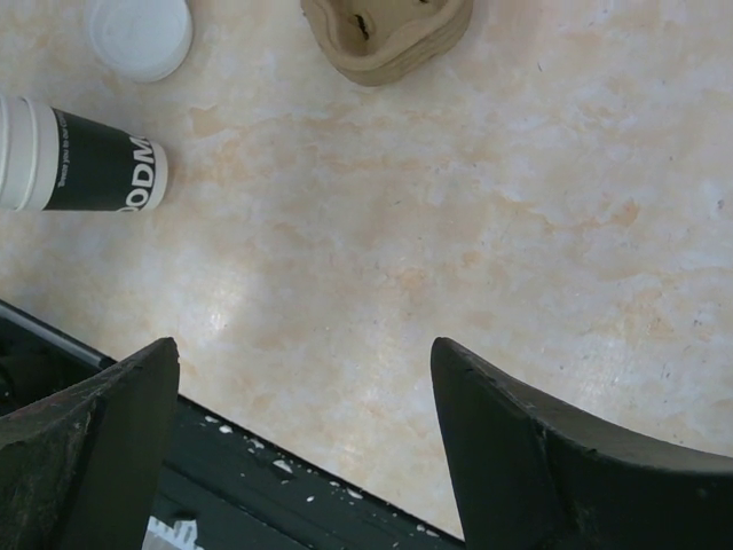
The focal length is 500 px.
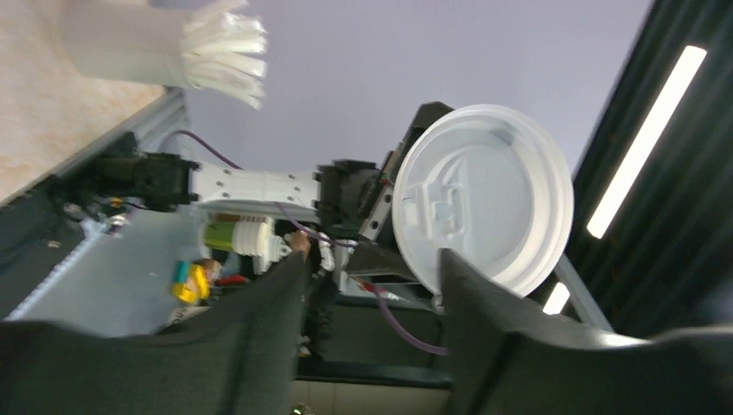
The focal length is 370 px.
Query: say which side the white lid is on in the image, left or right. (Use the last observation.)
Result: right
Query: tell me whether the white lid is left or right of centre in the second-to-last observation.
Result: left
